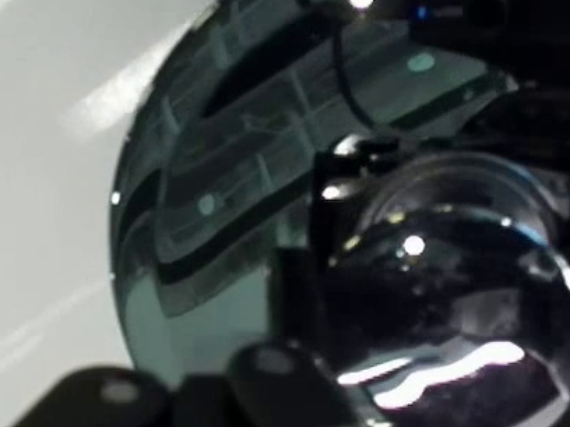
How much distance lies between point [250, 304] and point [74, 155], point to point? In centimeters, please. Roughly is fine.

11 cm

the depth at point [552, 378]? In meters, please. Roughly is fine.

Roughly 0.16 m.

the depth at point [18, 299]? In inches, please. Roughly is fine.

Roughly 12 in from the viewpoint.

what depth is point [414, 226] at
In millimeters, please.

The depth is 156 mm.

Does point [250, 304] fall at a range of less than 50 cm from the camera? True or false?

True.

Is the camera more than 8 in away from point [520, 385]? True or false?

False.

